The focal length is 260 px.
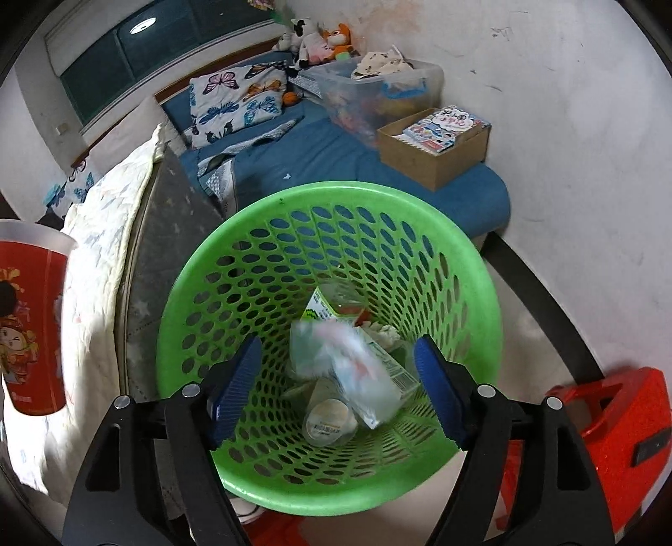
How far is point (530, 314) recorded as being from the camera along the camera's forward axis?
0.698 meters

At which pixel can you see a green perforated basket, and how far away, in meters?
[269,235], 0.267 meters

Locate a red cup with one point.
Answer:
(30, 328)

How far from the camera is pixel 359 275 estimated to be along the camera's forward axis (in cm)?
32.6

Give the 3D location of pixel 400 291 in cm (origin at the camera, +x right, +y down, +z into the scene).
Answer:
(7.3, 2.4, 30.0)

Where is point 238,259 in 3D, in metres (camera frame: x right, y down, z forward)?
(-0.104, -0.012, 0.258)

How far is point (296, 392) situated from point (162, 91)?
2036 millimetres

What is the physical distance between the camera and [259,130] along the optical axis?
3.499ft

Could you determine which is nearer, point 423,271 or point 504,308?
point 423,271

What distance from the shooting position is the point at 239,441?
16.4 cm

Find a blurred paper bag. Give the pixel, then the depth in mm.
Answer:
(349, 357), 260 mm

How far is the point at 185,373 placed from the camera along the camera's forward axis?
0.181 metres

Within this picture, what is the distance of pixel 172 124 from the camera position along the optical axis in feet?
3.740

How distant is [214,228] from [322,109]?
2.782 ft

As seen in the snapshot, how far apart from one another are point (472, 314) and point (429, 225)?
80 mm

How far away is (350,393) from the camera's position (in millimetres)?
253

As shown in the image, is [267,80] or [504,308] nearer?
[504,308]

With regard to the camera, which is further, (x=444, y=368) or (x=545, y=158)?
(x=545, y=158)

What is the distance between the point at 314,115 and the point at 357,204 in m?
1.024

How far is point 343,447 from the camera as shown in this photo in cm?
22.1
